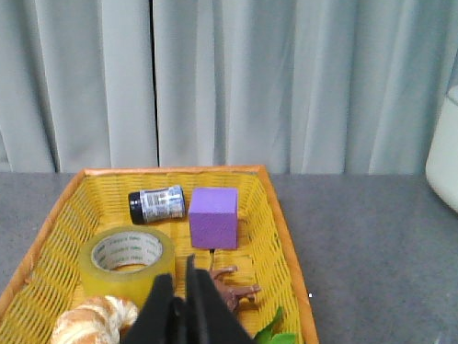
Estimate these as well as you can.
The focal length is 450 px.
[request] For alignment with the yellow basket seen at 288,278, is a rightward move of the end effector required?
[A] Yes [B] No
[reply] [A] Yes
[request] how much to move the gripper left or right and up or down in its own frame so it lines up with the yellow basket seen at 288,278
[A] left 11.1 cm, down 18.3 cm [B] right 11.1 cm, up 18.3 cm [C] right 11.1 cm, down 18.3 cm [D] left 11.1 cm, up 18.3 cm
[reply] [C] right 11.1 cm, down 18.3 cm
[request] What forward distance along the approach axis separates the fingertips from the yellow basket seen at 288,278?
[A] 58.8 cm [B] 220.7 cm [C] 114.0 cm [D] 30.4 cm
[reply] [D] 30.4 cm
